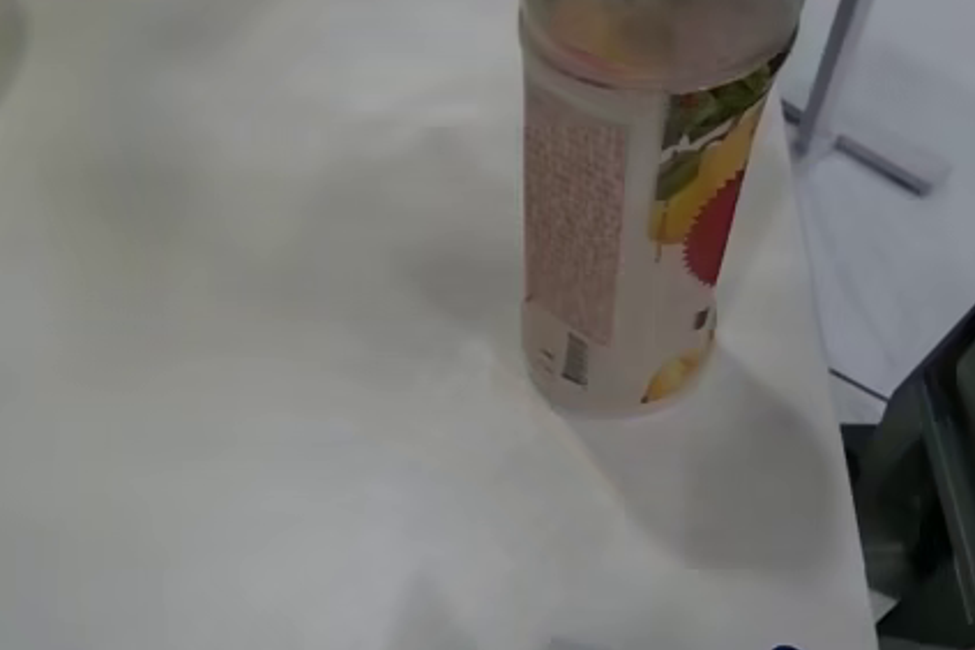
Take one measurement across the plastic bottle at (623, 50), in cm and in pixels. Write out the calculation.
Physical size ≈ 6.2 cm
Edges: (522, 50), (791, 50)
Size in pixels = 791 − 522 = 269 px
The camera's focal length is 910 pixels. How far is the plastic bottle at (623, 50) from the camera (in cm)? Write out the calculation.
Depth = focal length × physical size ÷ size in pixels = 910 × 6.2 ÷ 269 = 21.0 cm
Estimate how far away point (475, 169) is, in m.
0.396
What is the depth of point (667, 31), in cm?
19.5
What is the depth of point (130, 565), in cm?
30.9
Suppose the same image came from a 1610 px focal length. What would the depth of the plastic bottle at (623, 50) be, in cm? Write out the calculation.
Depth = focal length × physical size ÷ size in pixels = 1610 × 6.2 ÷ 269 = 37.1 cm
